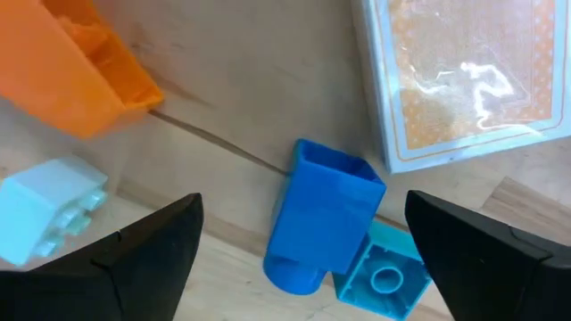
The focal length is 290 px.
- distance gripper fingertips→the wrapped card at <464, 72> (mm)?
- 70mm
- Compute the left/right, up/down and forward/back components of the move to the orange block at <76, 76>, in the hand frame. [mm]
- Left 74mm; up 48mm; back 5mm
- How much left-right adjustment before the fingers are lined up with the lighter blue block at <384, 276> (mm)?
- Right 32mm
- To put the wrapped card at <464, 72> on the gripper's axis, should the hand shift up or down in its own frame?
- Up
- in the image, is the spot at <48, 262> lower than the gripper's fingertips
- Yes
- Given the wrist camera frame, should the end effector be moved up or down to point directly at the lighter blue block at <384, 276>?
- Down
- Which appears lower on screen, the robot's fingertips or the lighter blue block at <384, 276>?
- The lighter blue block at <384, 276>
